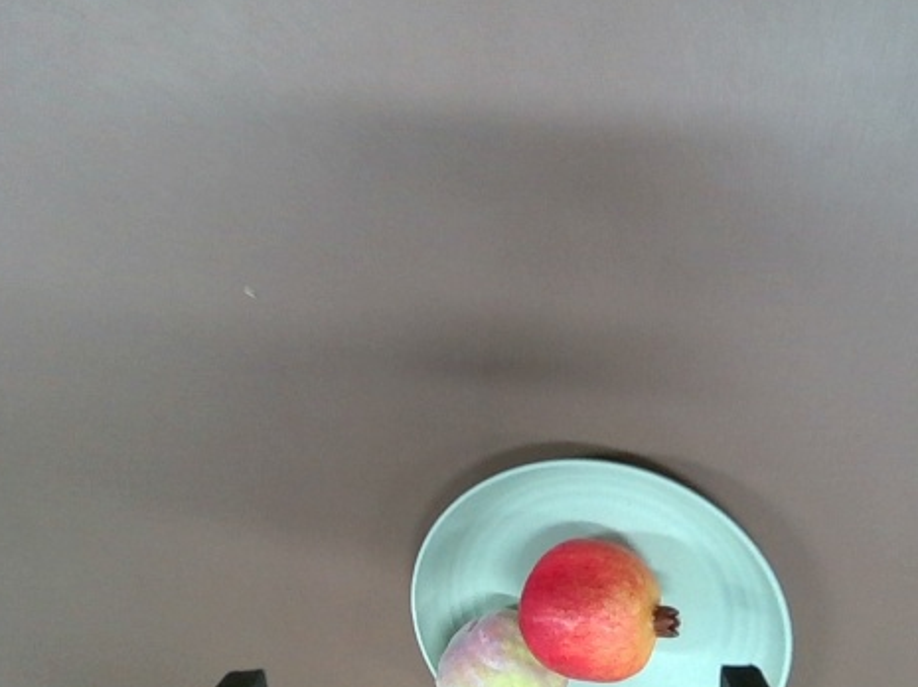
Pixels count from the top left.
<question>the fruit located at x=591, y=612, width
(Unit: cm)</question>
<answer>The true width of the fruit located at x=591, y=612 is 7.4 centimetres.</answer>
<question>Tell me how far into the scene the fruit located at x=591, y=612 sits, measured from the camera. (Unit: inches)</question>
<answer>Measured from the camera, the fruit located at x=591, y=612 is 14.8 inches away.</answer>
